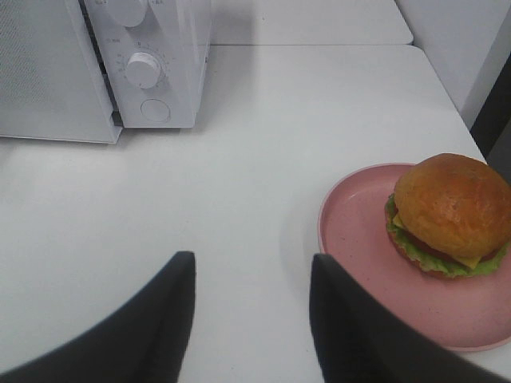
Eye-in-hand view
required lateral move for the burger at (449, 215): right
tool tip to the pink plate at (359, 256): 30 cm
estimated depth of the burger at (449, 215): 34 cm
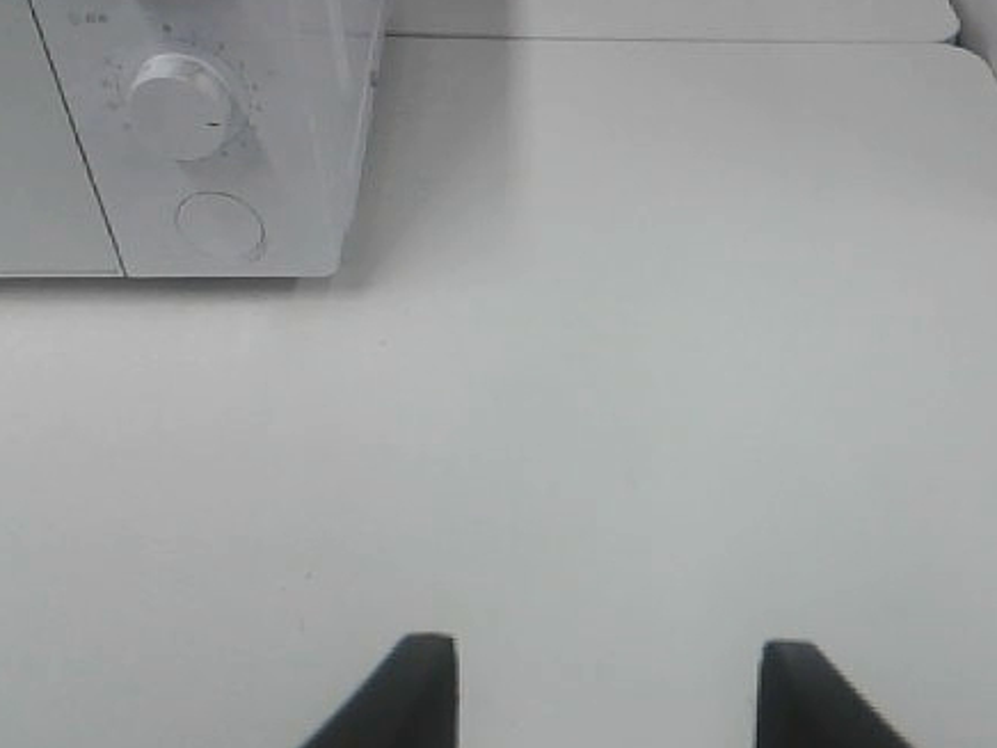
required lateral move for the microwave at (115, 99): left
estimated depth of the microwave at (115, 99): 44 cm
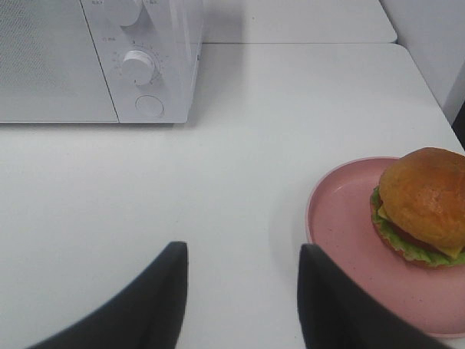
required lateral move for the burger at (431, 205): right
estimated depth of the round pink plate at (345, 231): 41 cm
